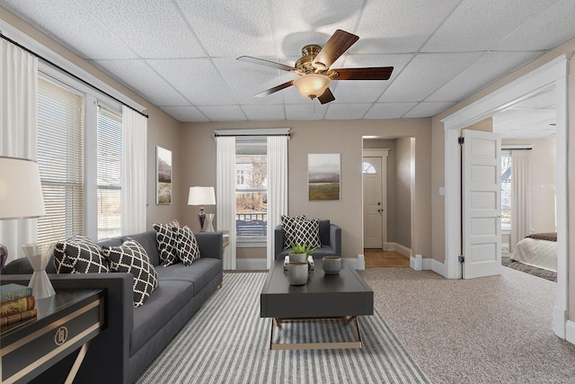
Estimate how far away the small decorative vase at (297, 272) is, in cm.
252.0
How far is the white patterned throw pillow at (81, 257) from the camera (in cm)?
199.2
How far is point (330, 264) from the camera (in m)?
2.868
